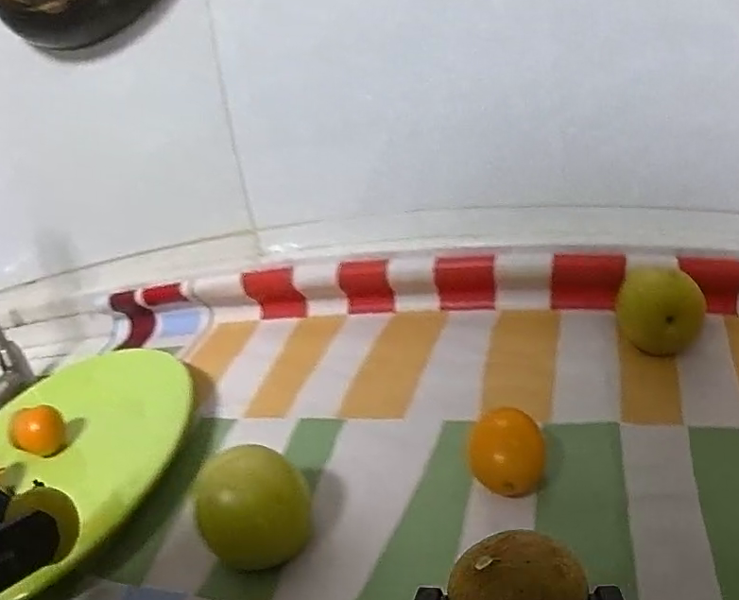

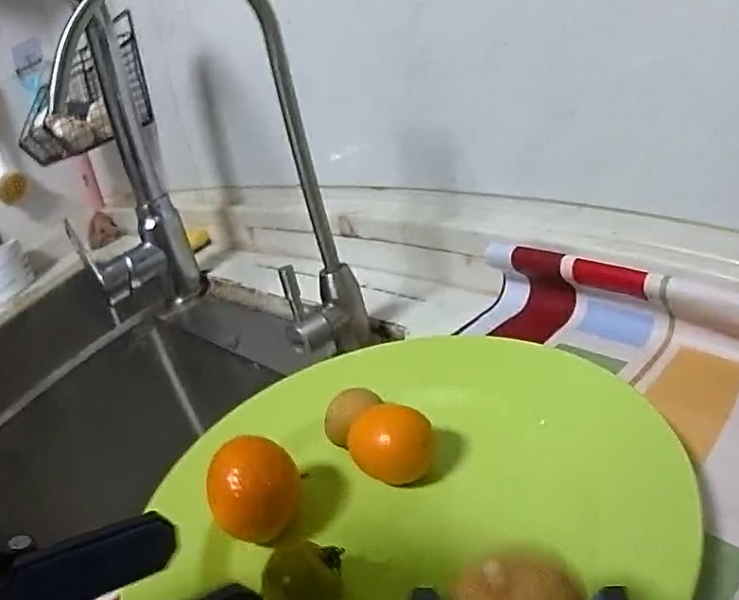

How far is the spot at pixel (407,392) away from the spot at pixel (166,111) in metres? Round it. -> 0.54 metres
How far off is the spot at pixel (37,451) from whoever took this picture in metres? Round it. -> 0.41 metres
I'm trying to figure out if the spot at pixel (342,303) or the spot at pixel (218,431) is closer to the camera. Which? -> The spot at pixel (218,431)
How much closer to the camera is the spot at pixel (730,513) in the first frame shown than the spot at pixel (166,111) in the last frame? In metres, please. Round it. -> 0.46 metres
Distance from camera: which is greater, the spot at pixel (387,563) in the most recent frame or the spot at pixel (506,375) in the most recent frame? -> The spot at pixel (506,375) in the most recent frame
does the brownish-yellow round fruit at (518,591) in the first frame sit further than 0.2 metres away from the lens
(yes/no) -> No
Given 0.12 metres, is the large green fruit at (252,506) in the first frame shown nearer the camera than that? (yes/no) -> No
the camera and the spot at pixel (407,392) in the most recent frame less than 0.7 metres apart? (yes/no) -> Yes
